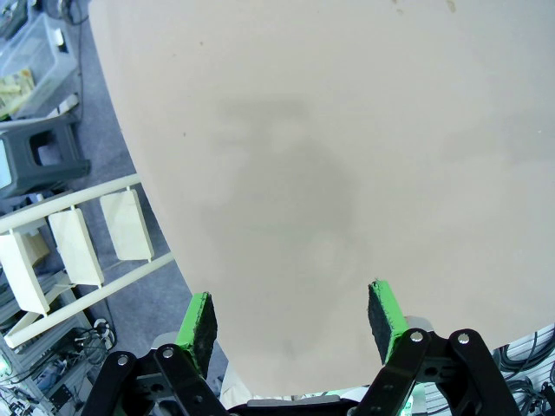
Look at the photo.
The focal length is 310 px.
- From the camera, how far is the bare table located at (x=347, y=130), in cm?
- 27.6cm.
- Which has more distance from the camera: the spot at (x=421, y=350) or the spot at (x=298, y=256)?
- The spot at (x=298, y=256).
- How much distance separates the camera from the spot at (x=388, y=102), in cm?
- 26.0cm.
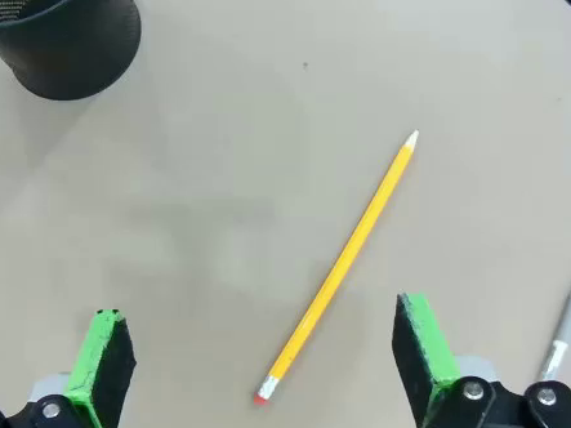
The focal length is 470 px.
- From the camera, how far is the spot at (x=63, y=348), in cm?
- 22.3cm.
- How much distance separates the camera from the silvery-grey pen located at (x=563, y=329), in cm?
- 28.2cm.
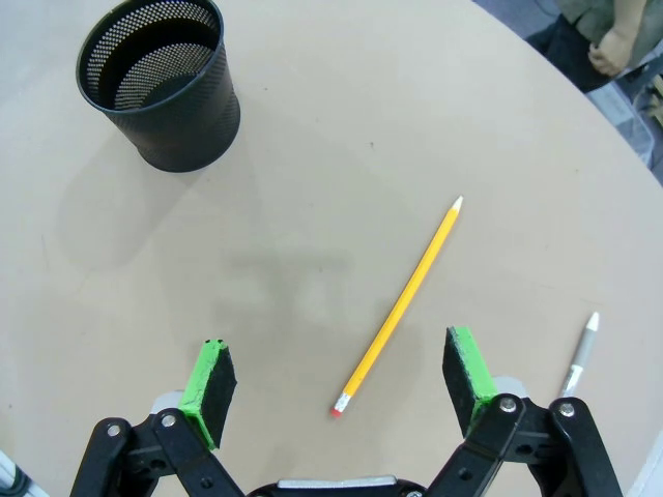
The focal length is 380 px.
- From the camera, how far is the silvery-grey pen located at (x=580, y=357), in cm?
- 26.6cm.
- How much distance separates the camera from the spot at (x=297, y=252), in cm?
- 24.7cm.
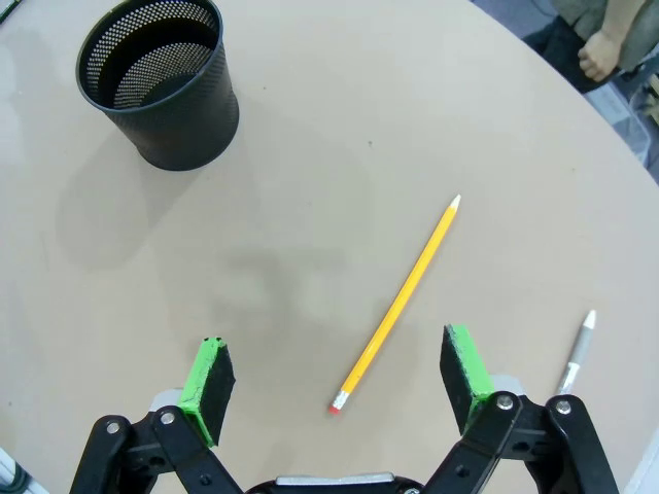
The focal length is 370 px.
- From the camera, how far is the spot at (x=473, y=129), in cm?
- 27.5cm.
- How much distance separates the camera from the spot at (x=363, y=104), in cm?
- 26.3cm.
